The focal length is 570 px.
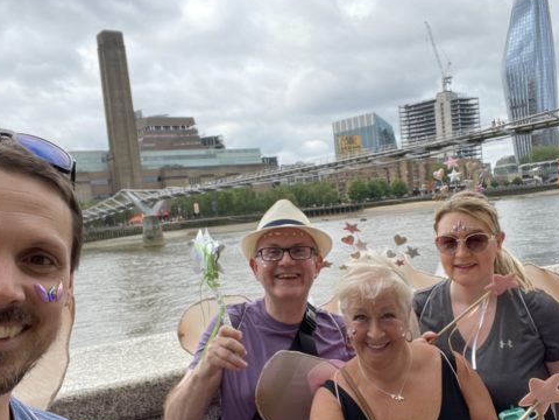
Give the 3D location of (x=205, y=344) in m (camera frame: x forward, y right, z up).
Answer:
(2.16, -0.28, -0.51)

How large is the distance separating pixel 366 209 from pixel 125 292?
46.6ft

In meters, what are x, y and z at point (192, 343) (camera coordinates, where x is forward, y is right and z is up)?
(2.37, -0.36, -0.56)

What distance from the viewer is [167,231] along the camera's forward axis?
5885 centimetres

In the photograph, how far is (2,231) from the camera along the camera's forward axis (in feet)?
3.82

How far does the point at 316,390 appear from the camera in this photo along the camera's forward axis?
6.39ft

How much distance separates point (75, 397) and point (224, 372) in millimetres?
620

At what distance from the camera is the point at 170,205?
197 feet

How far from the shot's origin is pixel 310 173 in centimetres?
3051

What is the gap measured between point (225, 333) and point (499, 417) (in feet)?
3.50

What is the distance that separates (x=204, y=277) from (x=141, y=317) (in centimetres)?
1586

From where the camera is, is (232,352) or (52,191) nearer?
(52,191)

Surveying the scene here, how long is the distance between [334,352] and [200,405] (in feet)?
1.81

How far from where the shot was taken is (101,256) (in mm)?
41937

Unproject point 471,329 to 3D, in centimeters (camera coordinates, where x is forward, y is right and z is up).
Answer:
(241, 83, -52)

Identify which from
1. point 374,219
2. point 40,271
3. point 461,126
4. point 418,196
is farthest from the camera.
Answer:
point 374,219

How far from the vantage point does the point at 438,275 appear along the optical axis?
3424 millimetres

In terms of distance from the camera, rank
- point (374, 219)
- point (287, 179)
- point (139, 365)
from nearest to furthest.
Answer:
point (139, 365)
point (374, 219)
point (287, 179)

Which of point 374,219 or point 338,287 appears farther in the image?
point 374,219

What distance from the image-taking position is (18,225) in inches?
46.8

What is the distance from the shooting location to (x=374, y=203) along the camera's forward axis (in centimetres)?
3194

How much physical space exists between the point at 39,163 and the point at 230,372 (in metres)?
1.12
